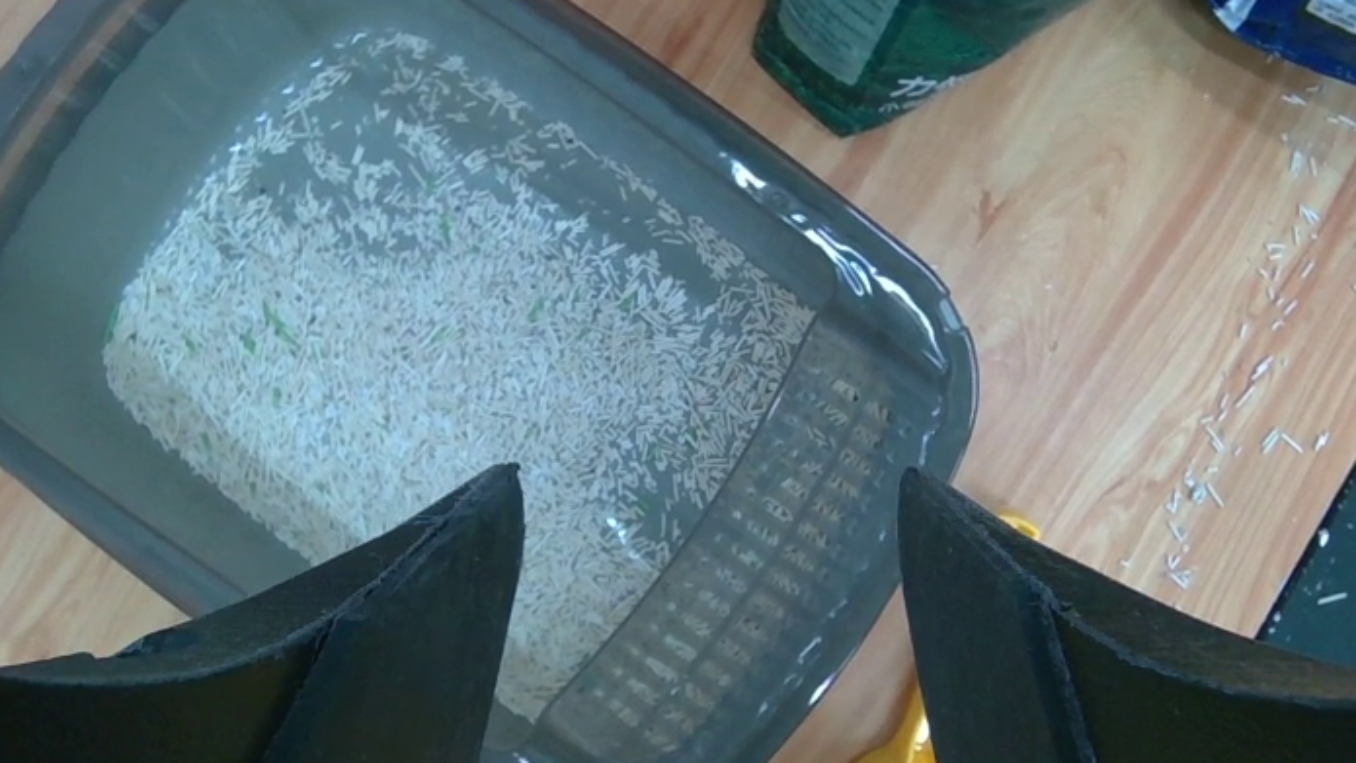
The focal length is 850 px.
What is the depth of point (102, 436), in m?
0.337
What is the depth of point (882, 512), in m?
0.303
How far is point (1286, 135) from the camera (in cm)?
39.6
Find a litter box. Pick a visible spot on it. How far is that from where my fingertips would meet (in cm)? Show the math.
Where the fingertips would meet: pixel (708, 488), depth ≈ 14.9 cm
Litter box: pixel (289, 73), depth ≈ 37.8 cm
Ahead = object depth − fingertip depth = 37.8 − 14.9 = 22.9 cm
Right of the fingertips ≈ -19.1 cm
Down from the fingertips ≈ -16.0 cm
Straight-line distance = √(ahead² + right² + down²) = √(22.9² + (-19.1)² + (-16.0)²) = 33.8 cm
